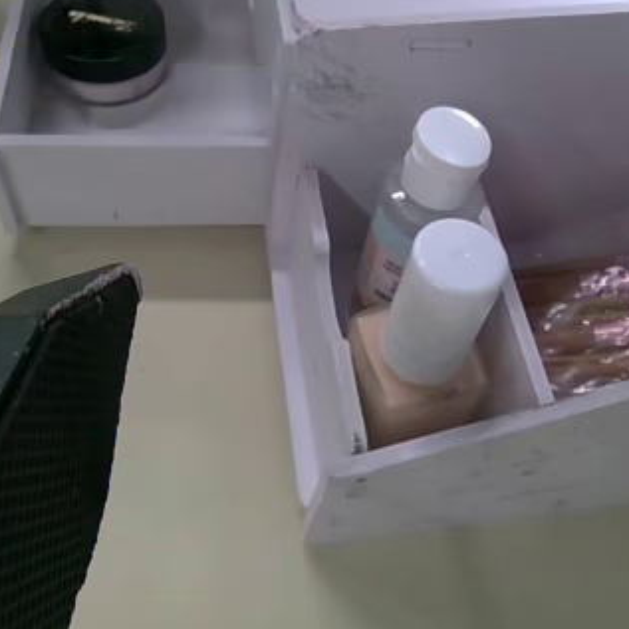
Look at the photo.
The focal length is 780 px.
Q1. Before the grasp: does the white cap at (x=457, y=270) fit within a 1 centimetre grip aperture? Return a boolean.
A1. False

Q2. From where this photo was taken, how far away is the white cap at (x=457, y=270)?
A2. Approx. 18.7 centimetres.

